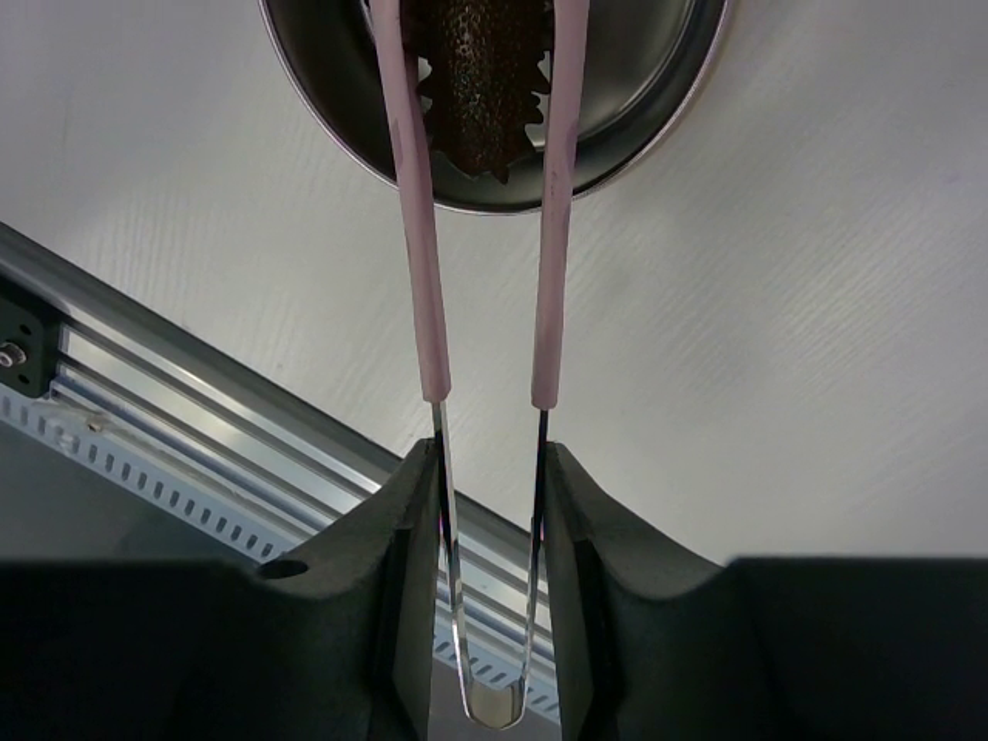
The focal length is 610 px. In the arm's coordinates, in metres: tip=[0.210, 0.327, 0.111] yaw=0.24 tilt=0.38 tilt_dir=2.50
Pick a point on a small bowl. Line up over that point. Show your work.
Small bowl: at (650, 47)
Going straight down, the gripper lands at: (559, 287)
Error right in the picture: about 0.025 m
Error up in the picture: about 0.082 m
Picture right, in the arm's axes = (cos(yaw), sin(yaw)) = (cos(0.24), sin(0.24)) = (0.971, 0.238)
Picture up, in the arm's axes = (-sin(yaw), cos(yaw)) = (-0.238, 0.971)
Move = error right * picture right + error up * picture up = 0.025 * (0.971, 0.238) + 0.082 * (-0.238, 0.971) = (0.005, 0.086) m
Goal = tip + move = (0.210, 0.327) + (0.005, 0.086) = (0.215, 0.413) m
Length of the move = sqrt(0.005^2 + 0.086^2) = 0.086 m
Lined up already (within 0.02 m)? 0.086 >= 0.02, so no
